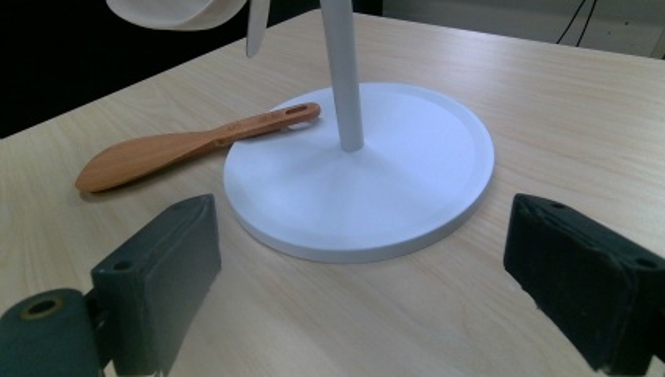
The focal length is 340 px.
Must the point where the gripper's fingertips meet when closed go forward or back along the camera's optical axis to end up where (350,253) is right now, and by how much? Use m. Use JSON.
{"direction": "forward", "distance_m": 0.086}

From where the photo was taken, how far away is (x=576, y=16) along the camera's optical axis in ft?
3.557

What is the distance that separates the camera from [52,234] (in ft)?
0.858

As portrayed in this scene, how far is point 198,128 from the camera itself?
353mm

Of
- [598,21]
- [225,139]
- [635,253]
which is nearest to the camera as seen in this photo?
[635,253]

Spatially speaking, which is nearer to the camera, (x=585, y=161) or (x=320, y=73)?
(x=585, y=161)

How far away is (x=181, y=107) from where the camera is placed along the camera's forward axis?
0.394 m

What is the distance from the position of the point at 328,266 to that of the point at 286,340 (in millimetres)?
48

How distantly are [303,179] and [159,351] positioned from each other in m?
0.190

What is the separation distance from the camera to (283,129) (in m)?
0.304

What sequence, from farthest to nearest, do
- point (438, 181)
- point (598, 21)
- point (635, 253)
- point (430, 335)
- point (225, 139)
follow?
point (598, 21) → point (225, 139) → point (438, 181) → point (430, 335) → point (635, 253)

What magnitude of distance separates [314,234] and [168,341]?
14.4 centimetres

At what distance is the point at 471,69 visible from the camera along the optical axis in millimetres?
364

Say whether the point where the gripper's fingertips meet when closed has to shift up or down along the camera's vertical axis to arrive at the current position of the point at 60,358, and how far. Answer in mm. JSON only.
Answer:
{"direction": "down", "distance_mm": 18}

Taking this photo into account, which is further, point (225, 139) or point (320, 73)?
point (320, 73)

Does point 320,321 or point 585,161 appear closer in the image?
point 320,321

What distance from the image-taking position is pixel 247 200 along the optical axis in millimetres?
241

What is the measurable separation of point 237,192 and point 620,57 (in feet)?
1.288

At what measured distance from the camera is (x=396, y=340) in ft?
0.547

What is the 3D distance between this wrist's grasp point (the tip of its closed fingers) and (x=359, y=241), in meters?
0.092

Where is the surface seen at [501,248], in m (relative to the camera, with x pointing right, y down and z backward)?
(0.098, 0.035, -0.196)

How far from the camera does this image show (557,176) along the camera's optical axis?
9.14 inches

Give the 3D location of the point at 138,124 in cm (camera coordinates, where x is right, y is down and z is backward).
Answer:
(-21.6, -7.0, -37.9)

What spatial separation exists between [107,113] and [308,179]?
31.5 centimetres

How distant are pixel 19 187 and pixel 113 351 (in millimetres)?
363

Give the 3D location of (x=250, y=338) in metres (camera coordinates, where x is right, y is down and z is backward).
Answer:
(-0.043, 0.079, -0.178)

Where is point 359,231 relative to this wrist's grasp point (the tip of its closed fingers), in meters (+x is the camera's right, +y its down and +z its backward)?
(0.008, 0.020, -0.094)
